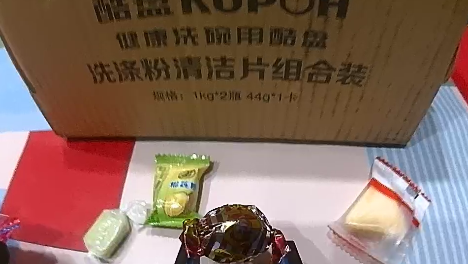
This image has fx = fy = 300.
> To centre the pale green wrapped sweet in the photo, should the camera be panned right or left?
Left
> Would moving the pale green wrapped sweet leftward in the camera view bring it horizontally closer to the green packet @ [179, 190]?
No
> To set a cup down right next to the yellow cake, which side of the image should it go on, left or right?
Right
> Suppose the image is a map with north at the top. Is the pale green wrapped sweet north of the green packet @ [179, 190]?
No
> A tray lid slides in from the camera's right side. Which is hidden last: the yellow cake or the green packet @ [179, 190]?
The green packet
